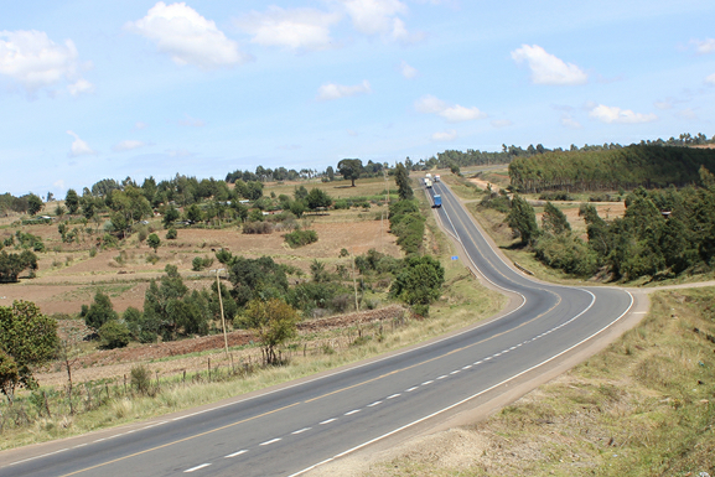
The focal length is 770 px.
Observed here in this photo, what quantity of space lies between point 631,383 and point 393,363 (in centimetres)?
1220

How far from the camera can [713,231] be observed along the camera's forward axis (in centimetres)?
7031

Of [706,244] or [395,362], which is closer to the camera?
[395,362]

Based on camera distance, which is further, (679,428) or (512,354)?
(512,354)

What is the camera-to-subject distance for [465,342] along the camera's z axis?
147 feet

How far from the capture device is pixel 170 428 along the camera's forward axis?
2516 centimetres

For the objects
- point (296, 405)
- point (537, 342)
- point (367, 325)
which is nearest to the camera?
point (296, 405)

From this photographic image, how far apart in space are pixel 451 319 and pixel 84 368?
91.5 feet

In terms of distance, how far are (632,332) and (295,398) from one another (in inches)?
809

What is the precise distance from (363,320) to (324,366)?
81.1ft

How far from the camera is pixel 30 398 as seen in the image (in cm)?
3960

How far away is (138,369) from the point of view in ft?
117

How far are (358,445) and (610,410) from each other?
9.48 metres

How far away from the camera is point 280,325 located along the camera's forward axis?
43.1 m

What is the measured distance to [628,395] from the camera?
2764 centimetres

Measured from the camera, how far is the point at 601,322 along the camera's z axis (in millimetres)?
48030

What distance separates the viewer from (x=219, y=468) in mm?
18335

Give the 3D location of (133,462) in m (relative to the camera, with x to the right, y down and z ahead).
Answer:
(-5.92, 5.93, 19.58)

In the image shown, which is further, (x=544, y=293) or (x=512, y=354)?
(x=544, y=293)

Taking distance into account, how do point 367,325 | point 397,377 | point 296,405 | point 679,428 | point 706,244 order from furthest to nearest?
1. point 706,244
2. point 367,325
3. point 397,377
4. point 296,405
5. point 679,428

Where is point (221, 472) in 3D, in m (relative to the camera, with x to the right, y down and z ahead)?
(-3.26, 5.61, 17.92)

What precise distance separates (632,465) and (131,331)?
6131 cm

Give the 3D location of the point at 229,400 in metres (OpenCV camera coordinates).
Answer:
(-5.25, 6.67, 30.96)
